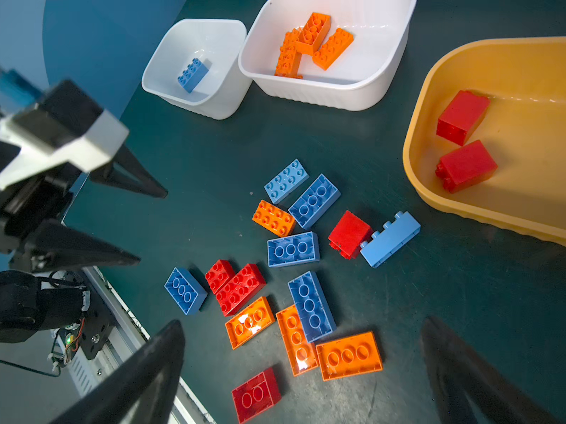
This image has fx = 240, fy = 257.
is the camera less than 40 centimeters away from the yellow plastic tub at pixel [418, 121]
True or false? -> true
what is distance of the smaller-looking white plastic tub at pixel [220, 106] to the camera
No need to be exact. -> 41 centimeters
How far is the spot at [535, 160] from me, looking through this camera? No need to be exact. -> 23 centimeters
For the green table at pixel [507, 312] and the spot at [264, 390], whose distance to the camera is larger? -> the spot at [264, 390]
